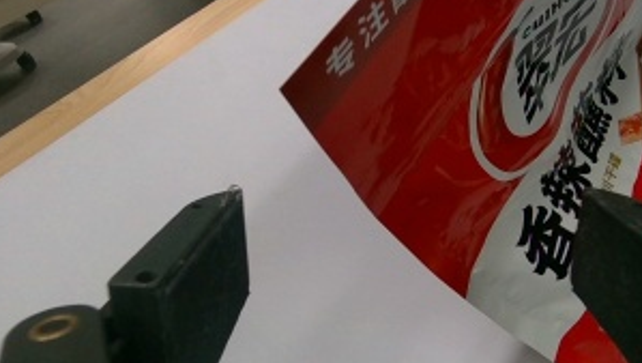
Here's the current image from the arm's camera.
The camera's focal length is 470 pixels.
Could you estimate how far the surface at (101, 198) is from the camera? Reply in plain English.
The surface at (101, 198) appears at a camera distance of 0.342 metres.

Could you estimate how far the surface at (239, 265) is from the camera? Reply in plain English.
The surface at (239, 265) appears at a camera distance of 0.095 metres.

Could you estimate how far the surface at (106, 9) is from the camera? Reply in plain English.
The surface at (106, 9) appears at a camera distance of 1.901 metres.

Could you estimate how far the surface at (37, 80) is from the camera? Reply in plain English.
The surface at (37, 80) appears at a camera distance of 1.651 metres.

